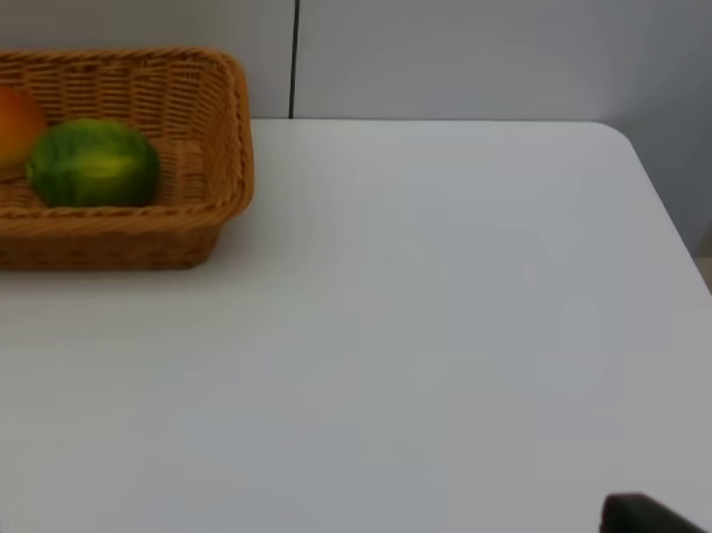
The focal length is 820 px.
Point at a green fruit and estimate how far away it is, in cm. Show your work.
Position in the image: (85, 163)
Endpoints: (26, 163), (158, 163)
Size in the image = 158 - 26 = 132 px
Actual size ≈ 8.4 cm
Depth = focal length * actual size / size in the image = 820 * 8.4 / 132 = 52.2 cm
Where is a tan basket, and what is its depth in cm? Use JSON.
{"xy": [183, 96], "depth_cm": 63.0}
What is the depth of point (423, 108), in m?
0.677
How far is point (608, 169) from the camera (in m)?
0.641
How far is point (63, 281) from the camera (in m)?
0.537
